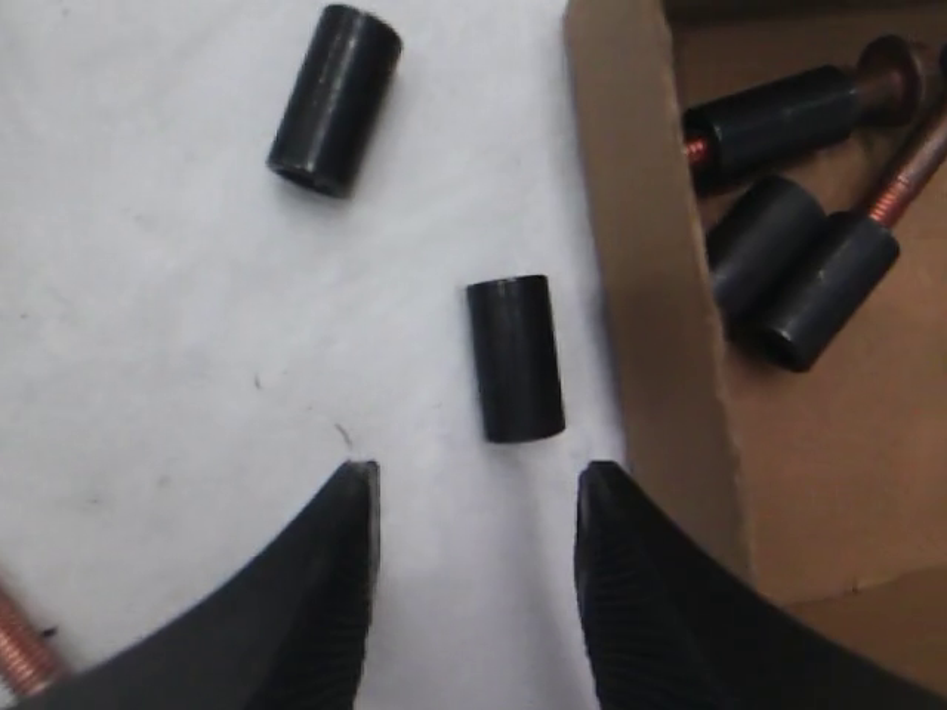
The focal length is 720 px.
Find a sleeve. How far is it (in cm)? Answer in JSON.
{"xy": [517, 358], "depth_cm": 14.9}
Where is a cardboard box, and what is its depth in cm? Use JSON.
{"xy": [651, 296], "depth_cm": 14.1}
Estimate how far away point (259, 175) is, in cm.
15.4
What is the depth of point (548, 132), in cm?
16.3
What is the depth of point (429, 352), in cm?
15.9
